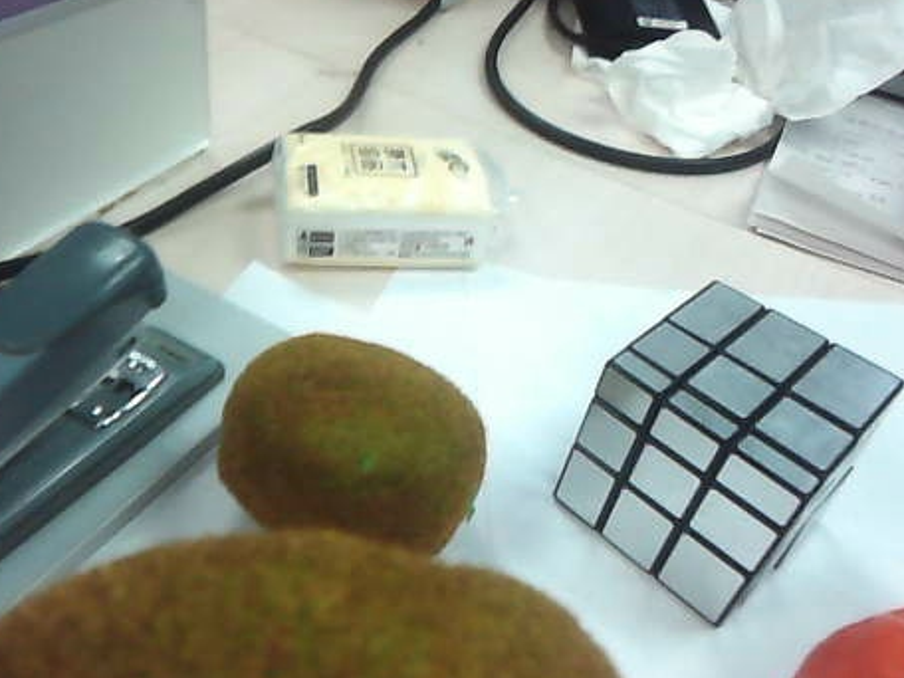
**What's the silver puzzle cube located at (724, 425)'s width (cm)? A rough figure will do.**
My estimate is 6 centimeters.

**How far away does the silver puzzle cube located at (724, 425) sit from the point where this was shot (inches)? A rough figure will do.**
The camera is 9 inches from the silver puzzle cube located at (724, 425).

